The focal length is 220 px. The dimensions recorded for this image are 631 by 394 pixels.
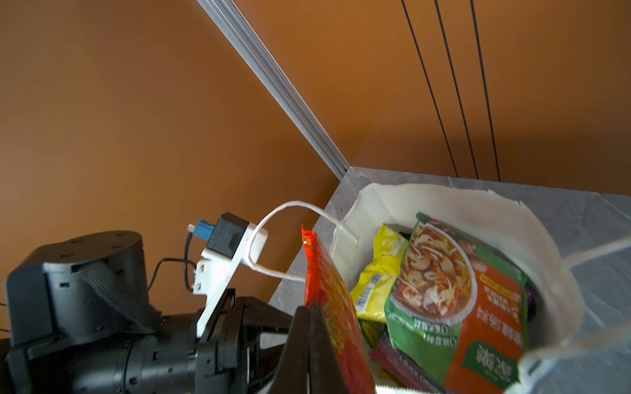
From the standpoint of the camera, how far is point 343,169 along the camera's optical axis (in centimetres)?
74.4

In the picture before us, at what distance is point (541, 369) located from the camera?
121 mm

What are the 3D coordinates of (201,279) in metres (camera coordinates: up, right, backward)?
(-0.073, -0.094, -0.194)

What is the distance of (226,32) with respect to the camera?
19.29 inches

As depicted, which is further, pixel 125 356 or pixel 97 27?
pixel 97 27

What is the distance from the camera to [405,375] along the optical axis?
25.1 cm

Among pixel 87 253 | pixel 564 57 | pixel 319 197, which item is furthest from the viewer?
pixel 319 197

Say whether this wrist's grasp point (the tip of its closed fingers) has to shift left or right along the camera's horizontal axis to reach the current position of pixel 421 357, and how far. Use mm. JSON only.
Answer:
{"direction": "right", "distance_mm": 96}

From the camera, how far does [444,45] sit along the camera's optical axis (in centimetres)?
30.6

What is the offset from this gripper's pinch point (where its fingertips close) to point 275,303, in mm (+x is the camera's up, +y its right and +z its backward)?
(-239, -89, -517)

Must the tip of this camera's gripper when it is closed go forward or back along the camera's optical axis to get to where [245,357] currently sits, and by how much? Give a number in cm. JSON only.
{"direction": "forward", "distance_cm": 9.3}

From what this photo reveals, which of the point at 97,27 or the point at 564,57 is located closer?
the point at 564,57

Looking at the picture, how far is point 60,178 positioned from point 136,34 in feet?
0.907

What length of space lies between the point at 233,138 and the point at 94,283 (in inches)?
17.01

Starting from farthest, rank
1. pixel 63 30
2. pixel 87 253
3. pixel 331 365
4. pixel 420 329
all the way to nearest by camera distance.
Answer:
pixel 63 30 → pixel 420 329 → pixel 87 253 → pixel 331 365

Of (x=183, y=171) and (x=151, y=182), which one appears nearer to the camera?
(x=151, y=182)

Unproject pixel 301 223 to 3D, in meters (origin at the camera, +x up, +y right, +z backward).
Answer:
(-0.093, -0.019, -0.679)

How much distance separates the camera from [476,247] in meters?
0.240

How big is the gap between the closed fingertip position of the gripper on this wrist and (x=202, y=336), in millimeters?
127

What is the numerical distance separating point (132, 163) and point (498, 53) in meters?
0.615

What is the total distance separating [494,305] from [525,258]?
0.184 feet

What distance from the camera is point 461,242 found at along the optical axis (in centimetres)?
24.1

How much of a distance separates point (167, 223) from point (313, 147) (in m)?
0.425

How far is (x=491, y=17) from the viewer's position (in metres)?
0.257

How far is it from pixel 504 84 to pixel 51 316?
0.515 metres

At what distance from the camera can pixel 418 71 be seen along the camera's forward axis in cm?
35.5

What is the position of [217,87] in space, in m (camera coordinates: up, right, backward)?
(0.220, -0.207, -0.503)
